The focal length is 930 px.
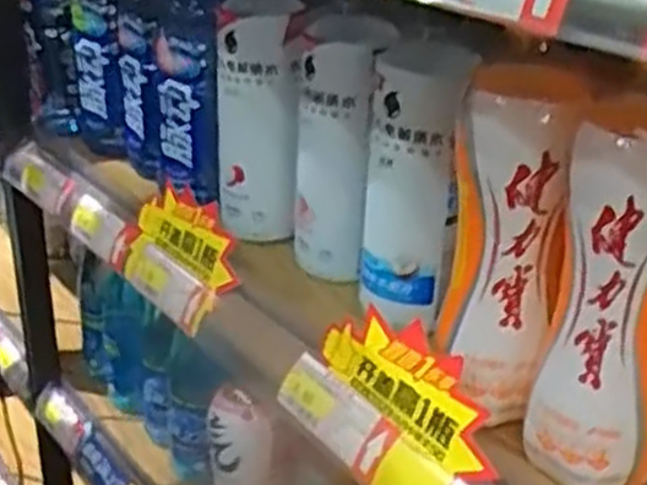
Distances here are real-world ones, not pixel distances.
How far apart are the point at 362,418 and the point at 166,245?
247 mm

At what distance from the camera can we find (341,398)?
556mm

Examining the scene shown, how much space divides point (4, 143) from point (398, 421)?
58.8 centimetres

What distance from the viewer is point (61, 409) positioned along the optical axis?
101.4 centimetres

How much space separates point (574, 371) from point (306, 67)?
0.277 m

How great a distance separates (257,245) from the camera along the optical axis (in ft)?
2.338

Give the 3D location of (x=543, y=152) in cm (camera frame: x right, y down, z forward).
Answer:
(10.5, -4.3, 44.9)

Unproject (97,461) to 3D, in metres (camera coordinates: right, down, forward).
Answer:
(-0.231, 0.223, 0.950)

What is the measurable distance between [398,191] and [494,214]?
0.114m

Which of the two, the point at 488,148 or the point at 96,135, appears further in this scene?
the point at 96,135

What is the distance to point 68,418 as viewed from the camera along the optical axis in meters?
1.007

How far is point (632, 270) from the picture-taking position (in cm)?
41.6

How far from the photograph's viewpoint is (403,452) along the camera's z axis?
51.6cm

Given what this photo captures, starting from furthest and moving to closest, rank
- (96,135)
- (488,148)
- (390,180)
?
(96,135) > (390,180) > (488,148)

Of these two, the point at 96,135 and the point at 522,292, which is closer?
the point at 522,292

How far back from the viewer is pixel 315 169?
2.108 ft

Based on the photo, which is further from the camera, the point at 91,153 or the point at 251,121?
the point at 91,153

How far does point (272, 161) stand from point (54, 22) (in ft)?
1.032

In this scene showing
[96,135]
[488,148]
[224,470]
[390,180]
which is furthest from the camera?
[96,135]

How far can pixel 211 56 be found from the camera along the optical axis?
71.4cm

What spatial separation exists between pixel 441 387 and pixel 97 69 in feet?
1.603

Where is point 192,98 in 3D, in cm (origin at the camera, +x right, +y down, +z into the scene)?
(-10.3, -11.3, 73.5)

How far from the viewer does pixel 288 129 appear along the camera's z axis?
2.221ft
